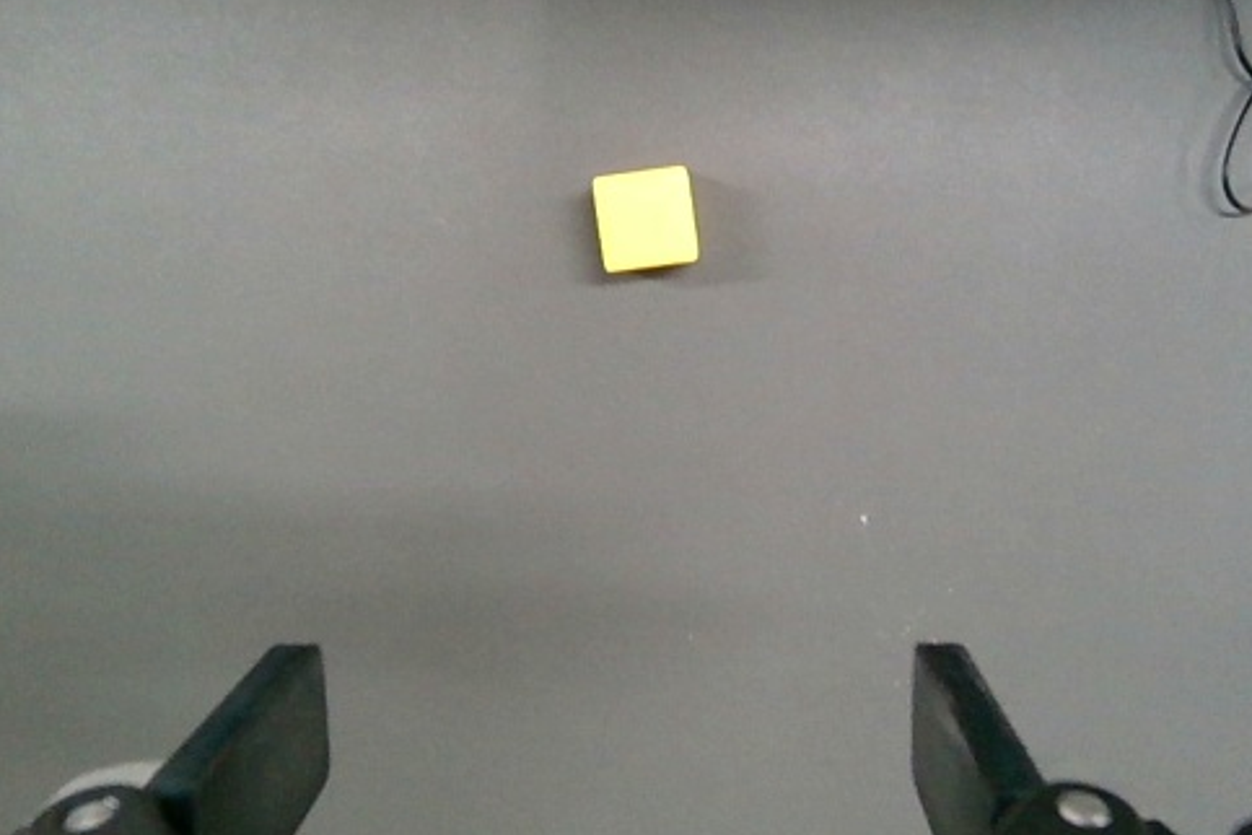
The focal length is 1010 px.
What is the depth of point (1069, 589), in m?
0.59
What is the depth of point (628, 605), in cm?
59.5
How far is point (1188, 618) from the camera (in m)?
0.59
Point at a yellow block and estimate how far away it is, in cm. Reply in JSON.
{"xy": [644, 206], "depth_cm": 53.0}
